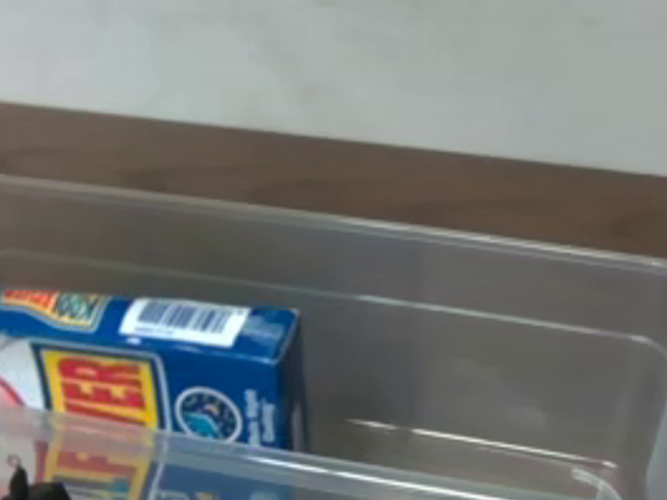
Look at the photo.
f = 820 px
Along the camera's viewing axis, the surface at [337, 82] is 62.7 cm out.
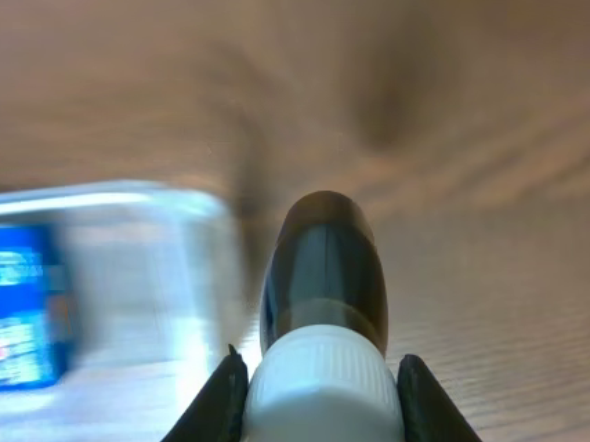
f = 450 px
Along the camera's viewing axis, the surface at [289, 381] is 7.7 cm out.
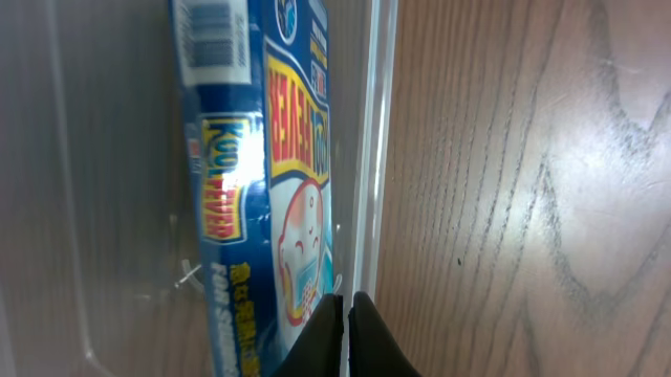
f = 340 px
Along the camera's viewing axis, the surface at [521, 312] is 19.8 cm out.
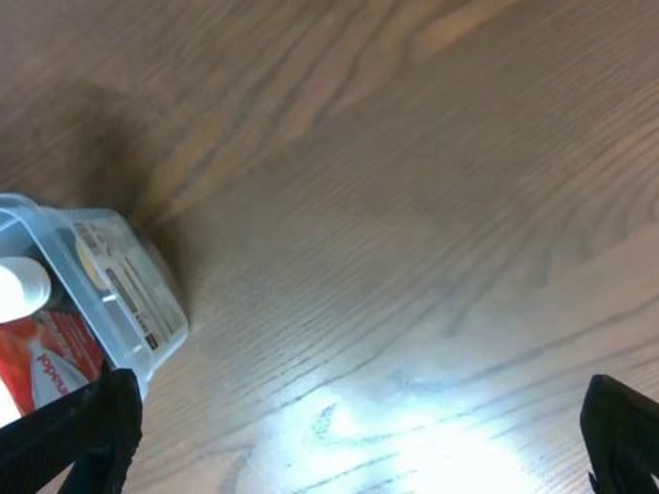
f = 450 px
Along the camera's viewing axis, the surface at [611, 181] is 29.5 cm out.
